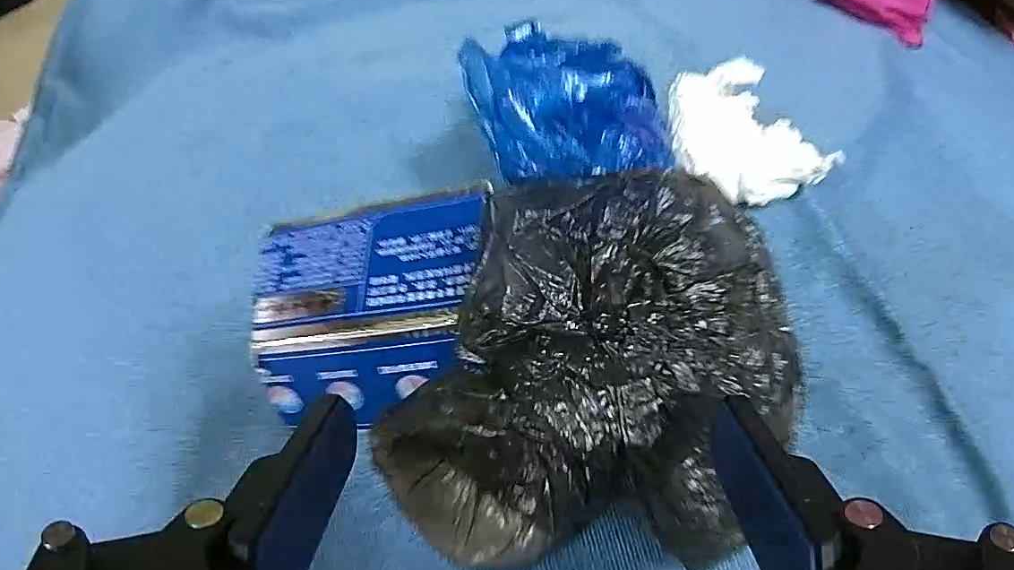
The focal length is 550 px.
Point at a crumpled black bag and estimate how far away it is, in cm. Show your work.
Position in the image: (603, 323)
Opposite edges: (584, 527), (591, 176)
Span in the image = √((591 - 584)² + (527 - 176)²) = 351 px
Actual span ≈ 9.3 cm
Depth = focal length · actual span / span in the image = 550 · 9.3 / 351 = 14.6 cm
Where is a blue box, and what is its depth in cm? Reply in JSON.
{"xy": [360, 289], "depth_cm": 16.9}
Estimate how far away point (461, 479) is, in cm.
12.3
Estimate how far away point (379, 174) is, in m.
0.256
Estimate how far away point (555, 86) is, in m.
0.182
